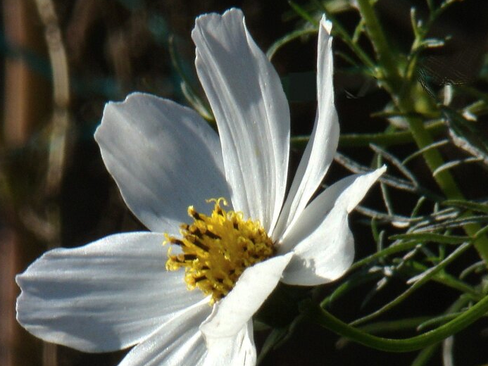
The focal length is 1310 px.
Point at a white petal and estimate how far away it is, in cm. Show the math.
Pixel: (316, 141)
Edge pixels: (279, 237), (329, 22)
Apparent span = sqrt((329 - 279)^2 + (237 - 22)^2) = 221 px
Actual span ≈ 2.7 cm
Depth = focal length * actual span / apparent span = 1310 * 2.7 / 221 = 16.0 cm
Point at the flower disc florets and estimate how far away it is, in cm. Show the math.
Pixel: (217, 249)
Edge pixels: (167, 269), (263, 229)
Apparent span = sqrt((263 - 167)^2 + (269 - 229)^2) = 104 px
Actual span ≈ 1.5 cm
Depth = focal length * actual span / apparent span = 1310 * 1.5 / 104 = 18.9 cm
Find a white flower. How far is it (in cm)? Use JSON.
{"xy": [193, 258], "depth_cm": 19.0}
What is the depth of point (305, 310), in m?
0.159
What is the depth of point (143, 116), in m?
0.192
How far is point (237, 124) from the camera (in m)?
0.183
